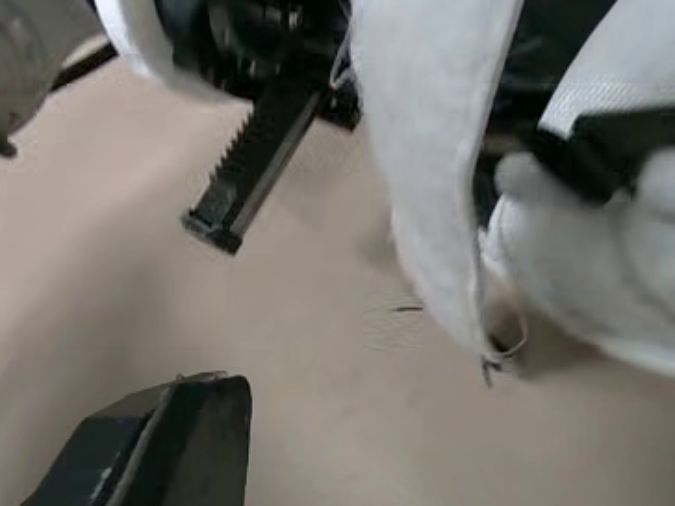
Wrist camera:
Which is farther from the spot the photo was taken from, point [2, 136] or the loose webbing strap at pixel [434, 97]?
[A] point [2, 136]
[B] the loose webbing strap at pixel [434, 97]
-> [A]
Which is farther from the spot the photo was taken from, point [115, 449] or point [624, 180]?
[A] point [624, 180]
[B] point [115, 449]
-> [A]
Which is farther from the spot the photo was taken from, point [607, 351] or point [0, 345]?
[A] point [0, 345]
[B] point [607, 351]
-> [A]
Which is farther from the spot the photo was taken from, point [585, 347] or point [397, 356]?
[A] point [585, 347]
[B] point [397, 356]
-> [B]
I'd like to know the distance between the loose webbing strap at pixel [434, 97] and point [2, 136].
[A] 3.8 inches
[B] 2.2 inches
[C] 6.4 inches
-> [C]
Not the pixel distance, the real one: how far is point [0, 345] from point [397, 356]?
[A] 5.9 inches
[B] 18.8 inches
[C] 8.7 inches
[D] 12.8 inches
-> [C]
